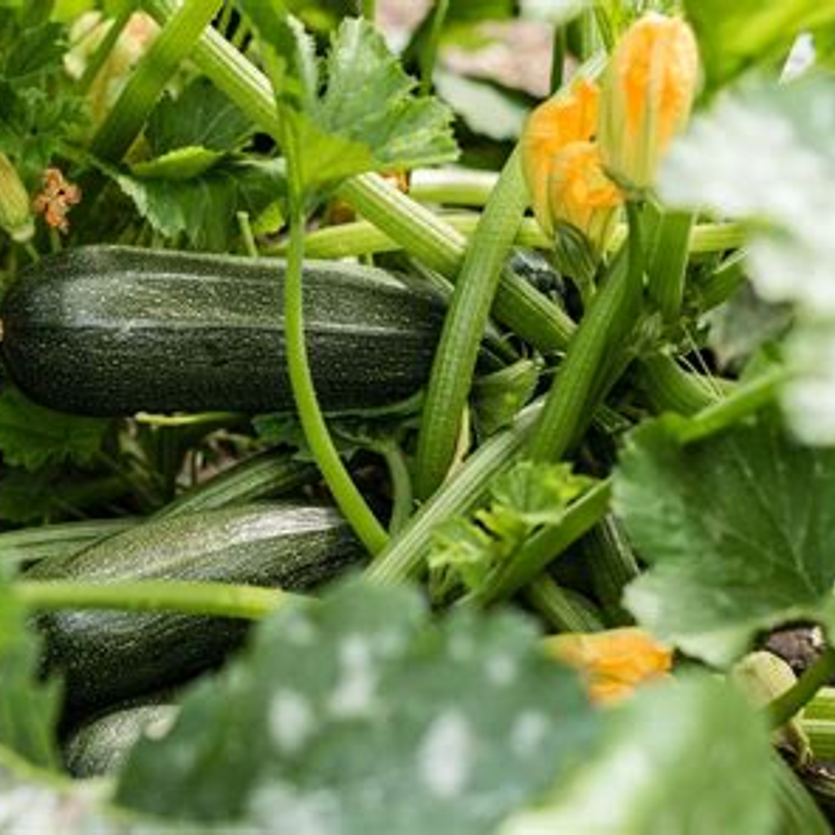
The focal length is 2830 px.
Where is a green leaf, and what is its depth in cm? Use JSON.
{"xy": [732, 531], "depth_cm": 108.4}
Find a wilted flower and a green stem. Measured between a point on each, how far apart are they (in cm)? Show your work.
Wilted flower: pixel (571, 179), depth ~ 121.8 cm
Green stem: pixel (297, 351), depth ~ 119.1 cm
Offset across the image ~ 14.0 cm
Depth offset = 121.8 - 119.1 = 2.7 cm
Distance = sqrt(offset across the image**2 + depth offset**2) = sqrt(14.0**2 + 2.7**2) = 14.3 cm
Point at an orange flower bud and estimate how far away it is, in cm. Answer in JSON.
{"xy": [647, 97], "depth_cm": 112.1}
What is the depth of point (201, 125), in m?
1.371
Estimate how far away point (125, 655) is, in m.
1.305
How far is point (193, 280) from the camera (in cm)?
136.0
